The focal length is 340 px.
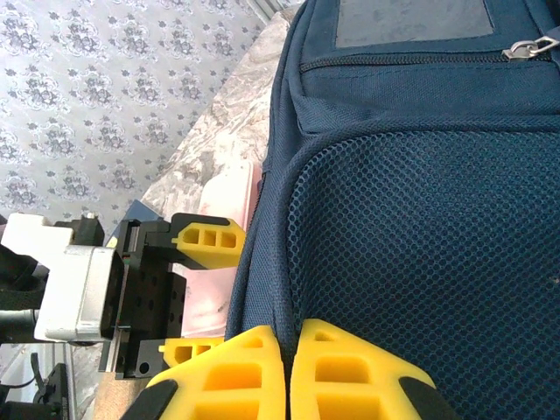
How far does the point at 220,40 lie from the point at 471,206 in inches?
27.39

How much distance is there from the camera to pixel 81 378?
0.480m

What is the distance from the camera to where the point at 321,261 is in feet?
0.359

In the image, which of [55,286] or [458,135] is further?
[55,286]

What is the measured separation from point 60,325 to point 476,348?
0.532ft

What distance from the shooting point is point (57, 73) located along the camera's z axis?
574mm

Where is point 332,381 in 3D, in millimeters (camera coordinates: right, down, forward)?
(11, 36, 73)

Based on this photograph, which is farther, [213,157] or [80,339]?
[213,157]

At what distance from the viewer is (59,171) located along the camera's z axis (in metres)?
0.619

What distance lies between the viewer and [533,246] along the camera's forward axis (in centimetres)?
11.7

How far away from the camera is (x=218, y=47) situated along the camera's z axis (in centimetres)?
69.6

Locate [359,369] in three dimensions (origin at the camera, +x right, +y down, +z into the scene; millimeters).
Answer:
(16, 33, 70)

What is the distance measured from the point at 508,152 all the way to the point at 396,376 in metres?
0.106

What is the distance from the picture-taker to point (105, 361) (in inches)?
7.98

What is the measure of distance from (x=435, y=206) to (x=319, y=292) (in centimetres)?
5.2

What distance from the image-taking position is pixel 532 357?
0.107 metres

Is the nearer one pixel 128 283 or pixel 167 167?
pixel 128 283

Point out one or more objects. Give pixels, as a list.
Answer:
- student bag (267, 262)
- mesh pocket (421, 262)
